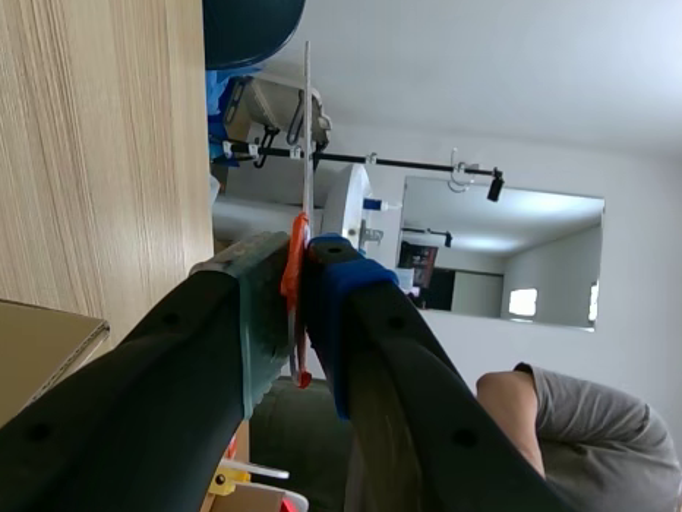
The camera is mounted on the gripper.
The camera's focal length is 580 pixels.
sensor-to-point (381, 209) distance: 2.52 m
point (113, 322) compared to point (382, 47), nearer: point (113, 322)
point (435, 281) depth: 2.65 m
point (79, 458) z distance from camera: 0.06 m
